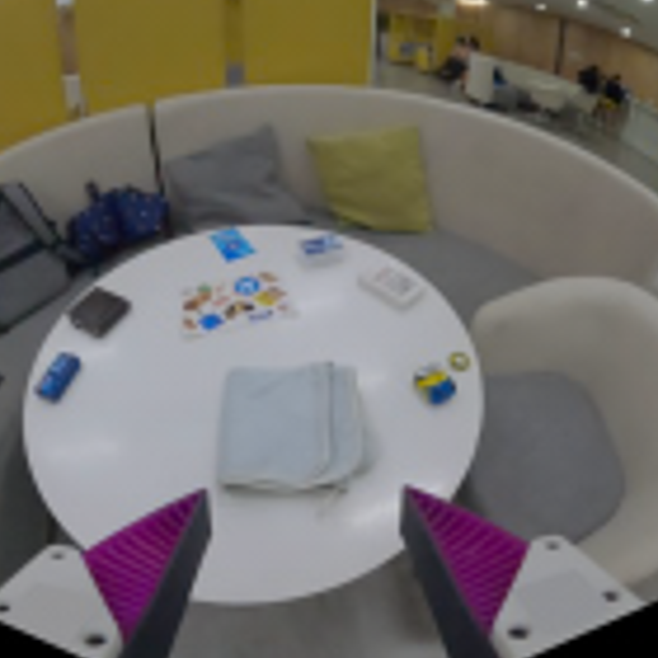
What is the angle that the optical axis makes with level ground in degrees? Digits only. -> 44
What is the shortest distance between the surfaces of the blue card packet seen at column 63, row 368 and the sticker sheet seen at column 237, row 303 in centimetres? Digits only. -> 21.0
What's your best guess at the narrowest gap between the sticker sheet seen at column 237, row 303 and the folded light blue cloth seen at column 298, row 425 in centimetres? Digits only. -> 12.4
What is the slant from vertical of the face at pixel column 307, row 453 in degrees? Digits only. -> 81
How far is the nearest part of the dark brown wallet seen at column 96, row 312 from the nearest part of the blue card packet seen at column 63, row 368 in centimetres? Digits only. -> 7.5
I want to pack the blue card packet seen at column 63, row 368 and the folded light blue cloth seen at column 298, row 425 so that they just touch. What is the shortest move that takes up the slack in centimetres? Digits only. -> 28.7
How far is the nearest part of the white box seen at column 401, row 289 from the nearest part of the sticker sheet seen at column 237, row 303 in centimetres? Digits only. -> 14.5
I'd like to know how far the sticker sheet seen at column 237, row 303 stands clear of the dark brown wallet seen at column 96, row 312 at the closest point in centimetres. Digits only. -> 11.3
